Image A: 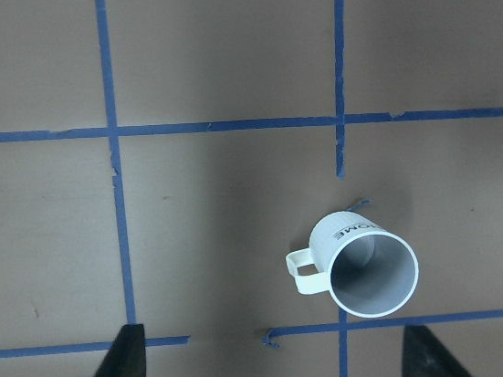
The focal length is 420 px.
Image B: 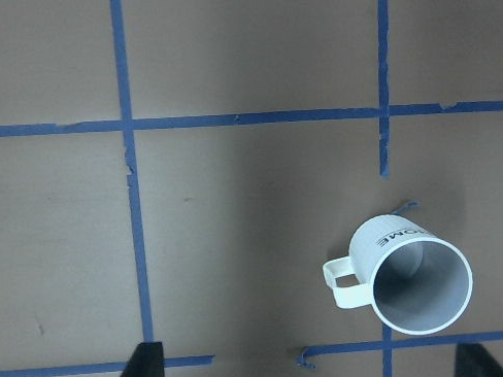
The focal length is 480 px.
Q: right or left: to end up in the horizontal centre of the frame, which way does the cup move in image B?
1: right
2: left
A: 2: left
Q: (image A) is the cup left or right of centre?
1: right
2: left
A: 1: right
